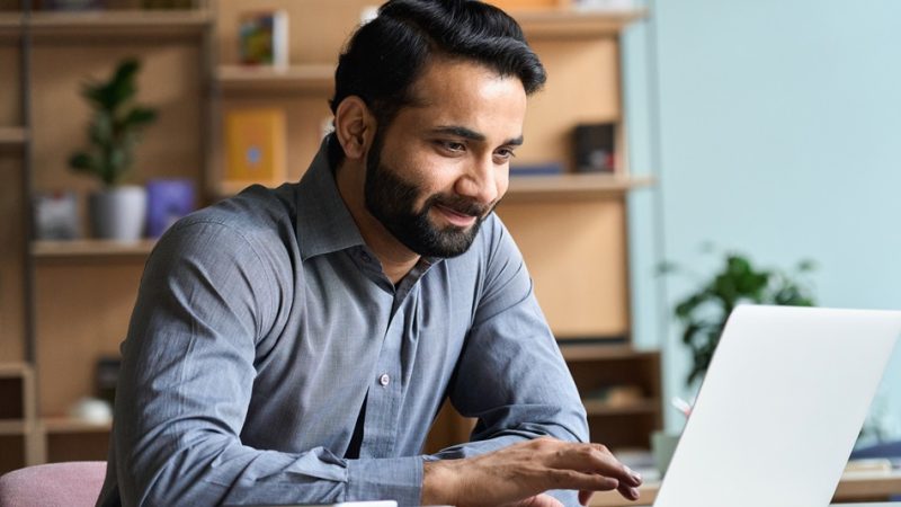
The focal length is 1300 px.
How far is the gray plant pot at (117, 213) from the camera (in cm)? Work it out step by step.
Edge pixels: (88, 211), (146, 211)
Real span: about 19.6 cm
Span in pixels = 146 - 88 = 58 px
Distance = focal length * real span / span in pixels = 1300 * 19.6 / 58 = 439.3 cm
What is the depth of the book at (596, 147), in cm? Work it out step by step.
Edge pixels: (593, 123), (593, 172)
Real span: about 17.2 cm
Span in pixels = 172 - 123 = 49 px
Distance = focal length * real span / span in pixels = 1300 * 17.2 / 49 = 456.3 cm
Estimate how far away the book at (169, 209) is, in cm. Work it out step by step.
Edge pixels: (157, 178), (157, 238)
Real span: about 20.1 cm
Span in pixels = 238 - 178 = 60 px
Distance = focal length * real span / span in pixels = 1300 * 20.1 / 60 = 435.5 cm
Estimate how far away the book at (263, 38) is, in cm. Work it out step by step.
Edge pixels: (262, 11), (262, 65)
Real span: about 18.3 cm
Span in pixels = 65 - 11 = 54 px
Distance = focal length * real span / span in pixels = 1300 * 18.3 / 54 = 440.6 cm
